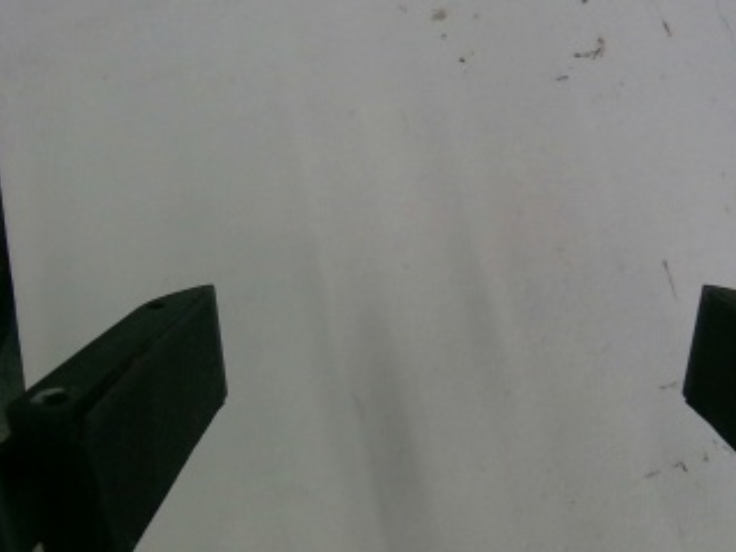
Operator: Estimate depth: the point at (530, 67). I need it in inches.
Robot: 7.8 inches
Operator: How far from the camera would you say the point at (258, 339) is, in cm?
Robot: 18.5 centimeters
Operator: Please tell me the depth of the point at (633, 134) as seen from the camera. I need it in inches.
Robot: 7.5 inches
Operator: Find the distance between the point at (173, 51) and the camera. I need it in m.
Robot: 0.209 meters
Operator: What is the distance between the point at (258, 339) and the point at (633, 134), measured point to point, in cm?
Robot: 16.5 centimeters
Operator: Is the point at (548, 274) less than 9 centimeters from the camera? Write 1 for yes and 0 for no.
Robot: 0
